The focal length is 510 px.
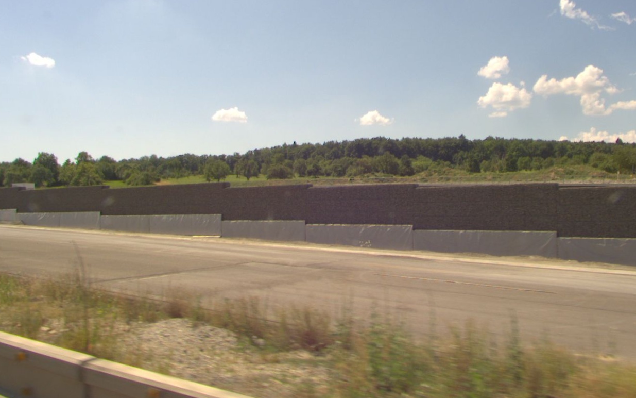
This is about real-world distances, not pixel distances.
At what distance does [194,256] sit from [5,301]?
58.7 ft

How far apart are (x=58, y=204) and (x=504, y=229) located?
5666cm

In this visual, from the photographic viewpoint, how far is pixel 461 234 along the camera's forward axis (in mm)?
35130

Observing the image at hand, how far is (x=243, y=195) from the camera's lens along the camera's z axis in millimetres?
47750

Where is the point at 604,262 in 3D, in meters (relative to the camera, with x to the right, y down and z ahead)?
(17.36, 3.69, 29.94)

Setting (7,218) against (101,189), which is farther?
(7,218)

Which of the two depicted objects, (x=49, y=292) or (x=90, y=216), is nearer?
(x=49, y=292)

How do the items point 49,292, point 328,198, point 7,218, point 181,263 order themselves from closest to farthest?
point 49,292
point 181,263
point 328,198
point 7,218

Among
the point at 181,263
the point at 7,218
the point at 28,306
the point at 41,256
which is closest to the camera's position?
the point at 28,306

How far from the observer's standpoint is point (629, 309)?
53.5ft

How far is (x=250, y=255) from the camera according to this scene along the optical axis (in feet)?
102

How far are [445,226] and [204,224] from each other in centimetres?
2484

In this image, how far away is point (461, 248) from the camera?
35.1 metres

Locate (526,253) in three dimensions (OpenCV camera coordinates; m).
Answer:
(13.65, 3.44, 32.59)

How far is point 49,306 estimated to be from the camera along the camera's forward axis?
1153cm

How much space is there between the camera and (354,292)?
1851 centimetres

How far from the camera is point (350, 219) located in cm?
4083

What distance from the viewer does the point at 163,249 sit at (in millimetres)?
33856

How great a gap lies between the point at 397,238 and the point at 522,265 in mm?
11074

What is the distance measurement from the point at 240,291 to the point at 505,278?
40.3 ft

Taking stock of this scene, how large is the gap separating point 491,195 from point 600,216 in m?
6.78

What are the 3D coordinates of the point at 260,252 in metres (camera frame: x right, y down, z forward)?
(-3.78, 3.35, 33.44)

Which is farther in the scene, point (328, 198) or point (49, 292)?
point (328, 198)
